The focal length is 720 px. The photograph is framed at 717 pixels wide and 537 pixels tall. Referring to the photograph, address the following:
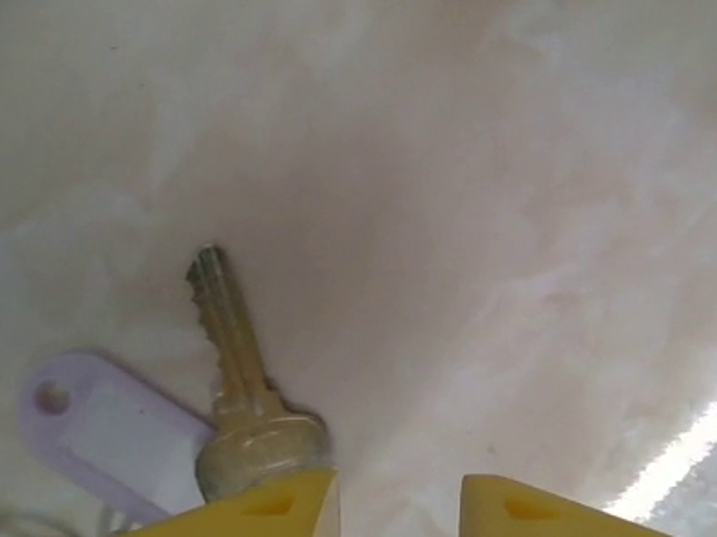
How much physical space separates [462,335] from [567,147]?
0.124ft

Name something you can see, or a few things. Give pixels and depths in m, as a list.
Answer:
- marbled table (553, 78): 0.118 m
- key (230, 340): 0.130 m

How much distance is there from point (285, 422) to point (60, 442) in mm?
43

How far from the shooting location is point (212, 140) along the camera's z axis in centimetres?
12.4

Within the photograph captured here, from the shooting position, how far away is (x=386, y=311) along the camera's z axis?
0.419ft

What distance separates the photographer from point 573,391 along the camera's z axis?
0.128 metres

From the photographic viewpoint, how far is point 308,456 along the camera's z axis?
132 mm

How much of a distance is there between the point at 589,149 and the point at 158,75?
0.246 ft

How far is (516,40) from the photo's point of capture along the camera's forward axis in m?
0.118

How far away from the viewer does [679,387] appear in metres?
0.126

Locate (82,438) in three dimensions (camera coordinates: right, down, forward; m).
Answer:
(-0.051, 0.032, 0.136)

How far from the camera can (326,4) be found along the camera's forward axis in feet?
0.390

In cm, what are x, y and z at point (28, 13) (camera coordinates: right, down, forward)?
(-5.6, -4.4, 12.2)

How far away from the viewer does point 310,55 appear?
4.74 inches

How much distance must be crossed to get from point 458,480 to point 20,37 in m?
0.110
